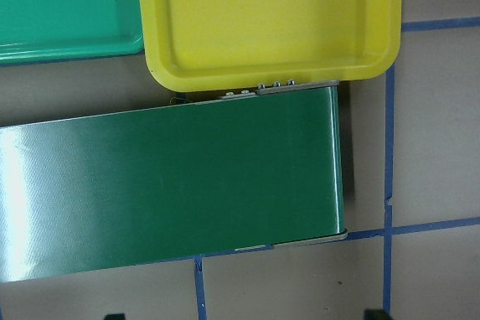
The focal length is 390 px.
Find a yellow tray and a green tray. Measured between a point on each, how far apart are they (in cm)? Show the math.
Yellow tray: pixel (218, 33), depth ~ 41.9 cm
Green tray: pixel (141, 186), depth ~ 37.9 cm
Offset across the image ~ 18.0 cm
Depth offset = 41.9 - 37.9 = 4.0 cm
Straight-line distance = sqrt(offset across the image**2 + depth offset**2) = sqrt(18.0**2 + 4.0**2) = 18.4 cm
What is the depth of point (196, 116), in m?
0.369
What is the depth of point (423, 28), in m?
0.435
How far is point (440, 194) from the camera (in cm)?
48.3
